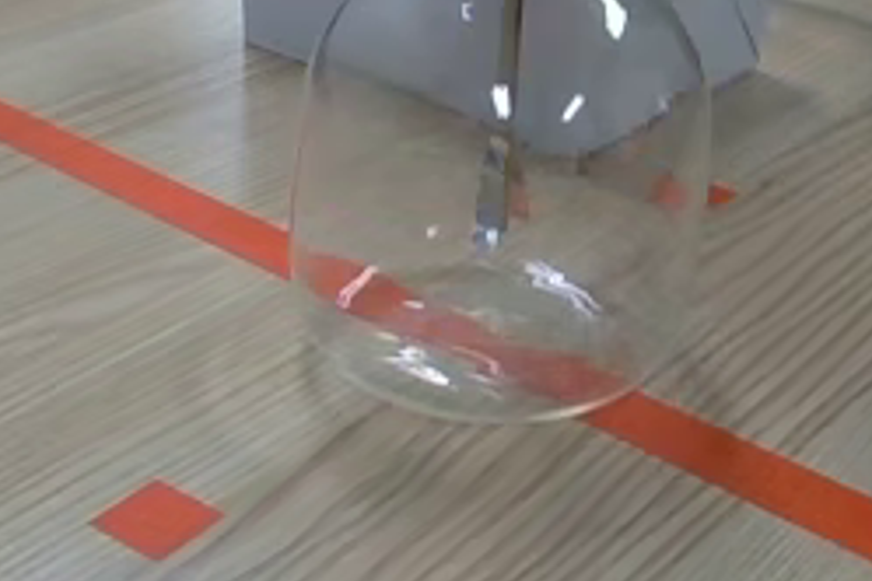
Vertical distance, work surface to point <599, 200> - 2 inches
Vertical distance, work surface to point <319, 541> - 0 inches
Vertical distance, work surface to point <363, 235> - 2 inches
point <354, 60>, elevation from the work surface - 3 inches
